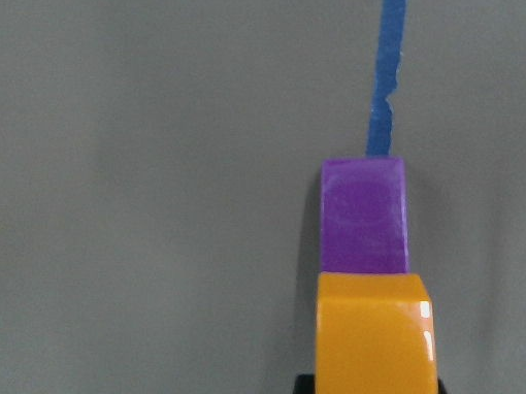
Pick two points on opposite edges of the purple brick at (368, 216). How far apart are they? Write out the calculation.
Physical size ≈ 3.1 cm
Edges: (320, 216), (406, 216)
Size in the image = 406 - 320 = 86 px
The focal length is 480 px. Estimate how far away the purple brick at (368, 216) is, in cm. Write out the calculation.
Distance from the camera = focal length · physical size / size in the image = 480 · 3.1 / 86 = 17.3 cm
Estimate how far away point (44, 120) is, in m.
0.21
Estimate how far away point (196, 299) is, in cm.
20.7
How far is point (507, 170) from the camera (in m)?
0.19
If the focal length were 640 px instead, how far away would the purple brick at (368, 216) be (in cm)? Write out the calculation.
Distance from the camera = focal length · physical size / size in the image = 640 · 3.1 / 86 = 23.1 cm
